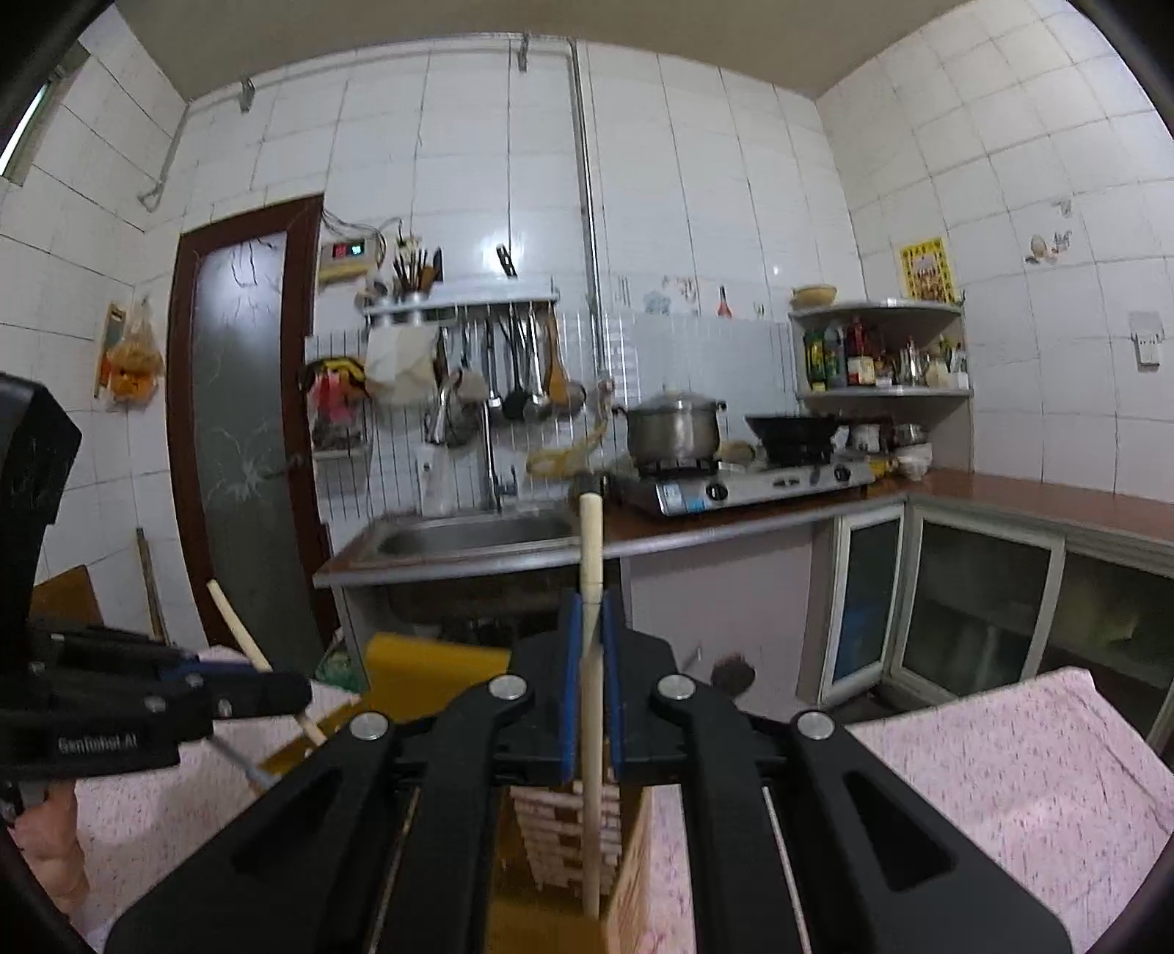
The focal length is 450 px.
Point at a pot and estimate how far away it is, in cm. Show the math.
Position in the image: (674, 425)
Edge pixels: (627, 431), (718, 422)
Size in the image = √((718 - 627)² + (431 - 422)²) = 91 px
Real size ≈ 23.3 cm
Depth = focal length × real size / size in the image = 450 × 23.3 / 91 = 115.2 cm
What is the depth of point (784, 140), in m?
1.53
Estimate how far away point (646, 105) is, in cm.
135.9
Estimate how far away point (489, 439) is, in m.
1.21
